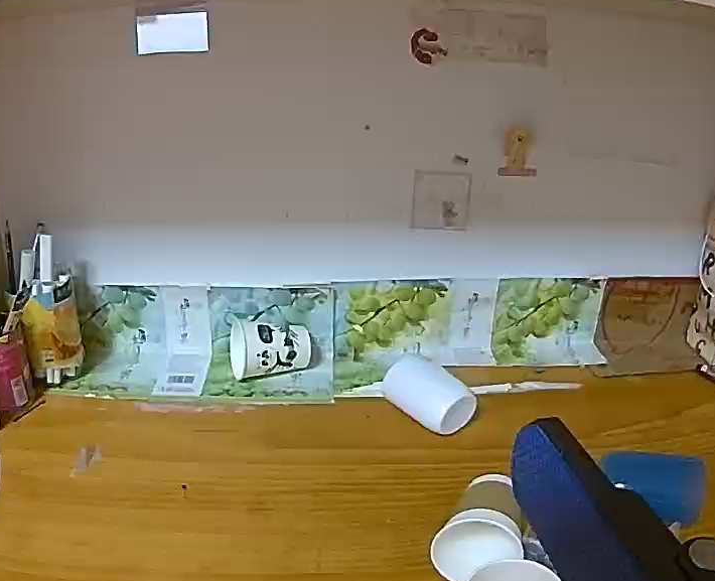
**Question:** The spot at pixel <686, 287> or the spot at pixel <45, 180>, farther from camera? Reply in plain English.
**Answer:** The spot at pixel <686, 287> is farther.

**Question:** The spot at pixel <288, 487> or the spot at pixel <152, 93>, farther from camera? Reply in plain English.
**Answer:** The spot at pixel <152, 93> is farther.

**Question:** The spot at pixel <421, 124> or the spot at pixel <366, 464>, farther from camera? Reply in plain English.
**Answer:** The spot at pixel <421, 124> is farther.

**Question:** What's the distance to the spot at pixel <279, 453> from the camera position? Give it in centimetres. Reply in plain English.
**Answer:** About 57.5 centimeters.

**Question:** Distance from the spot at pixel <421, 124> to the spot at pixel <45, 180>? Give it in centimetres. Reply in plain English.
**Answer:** Roughly 43.4 centimeters in a straight line.

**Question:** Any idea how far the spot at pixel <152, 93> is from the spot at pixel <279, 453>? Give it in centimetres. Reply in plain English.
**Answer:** I'd say 40.0 centimeters.

